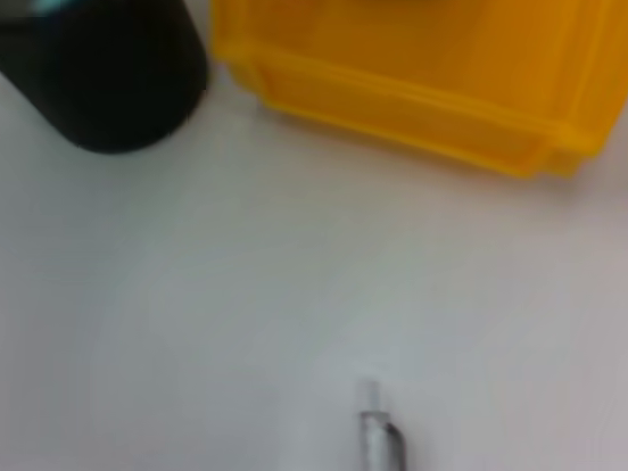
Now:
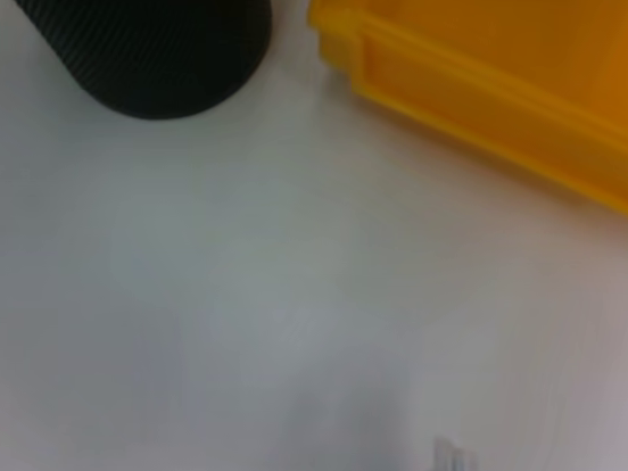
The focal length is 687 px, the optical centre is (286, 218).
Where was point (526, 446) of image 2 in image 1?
[440, 371]
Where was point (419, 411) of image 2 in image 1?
[351, 354]
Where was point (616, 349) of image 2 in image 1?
[506, 285]
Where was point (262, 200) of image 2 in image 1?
[212, 206]
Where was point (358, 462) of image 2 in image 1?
[306, 401]
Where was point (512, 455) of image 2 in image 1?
[430, 380]
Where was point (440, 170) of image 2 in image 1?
[352, 164]
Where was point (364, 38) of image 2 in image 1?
[256, 62]
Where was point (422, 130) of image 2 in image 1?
[334, 135]
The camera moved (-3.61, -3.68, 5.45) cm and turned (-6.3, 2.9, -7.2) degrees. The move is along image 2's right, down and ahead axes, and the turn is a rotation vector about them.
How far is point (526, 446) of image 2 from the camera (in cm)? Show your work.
In image 1: (440, 371)
Lens distortion: small
Without the rotation = (440, 371) rotated by (6.3, -2.9, 7.2) degrees = (386, 308)
Disparity in x = 386 - 526 = -140 px
Pixels from centre = 386 - 286 = 100 px
Depth = (focal length * move right - pixels from centre * move ahead) / disparity = (687 * (-3.61) - 100 * 5.45) / (-140) = (-2480.07 - 545) / (-140) = -3025.07 / (-140) = 21.6 cm
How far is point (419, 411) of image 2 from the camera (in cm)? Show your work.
In image 1: (351, 354)
Lens distortion: small
Without the rotation = (351, 354) rotated by (6.3, -2.9, 7.2) degrees = (303, 282)
Disparity in y = 282 - 411 = -129 px
Pixels from centre = 282 - 218 = 64 px
Depth = (focal length * move down - pixels from centre * move ahead) / disparity = (687 * (-3.68) - 64 * 5.45) / (-129) = (-2528.16 - 348.8) / (-129) = -2876.96 / (-129) = 22.3 cm
